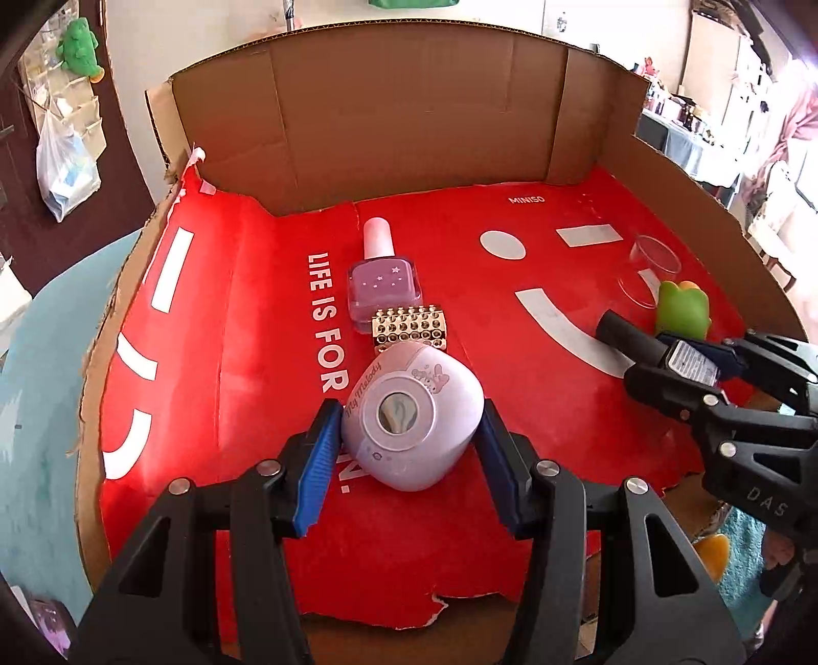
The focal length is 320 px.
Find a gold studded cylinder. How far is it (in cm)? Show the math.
Position in the image: (411, 330)
Endpoints: (371, 329), (446, 327)
Size in the image = √((446 - 371)² + (329 - 327)²) = 75 px
True size ≈ 3.1 cm
Distance from the camera = focal length · true size / size in the image = 320 · 3.1 / 75 = 13.2 cm
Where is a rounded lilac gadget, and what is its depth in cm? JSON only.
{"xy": [414, 409], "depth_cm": 10.0}
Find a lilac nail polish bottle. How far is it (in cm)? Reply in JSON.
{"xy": [384, 282], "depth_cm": 14.8}
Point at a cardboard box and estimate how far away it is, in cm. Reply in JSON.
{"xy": [409, 128], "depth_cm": 19.2}
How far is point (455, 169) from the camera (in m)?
0.227
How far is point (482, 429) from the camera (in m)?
0.100
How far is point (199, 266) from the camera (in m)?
0.144
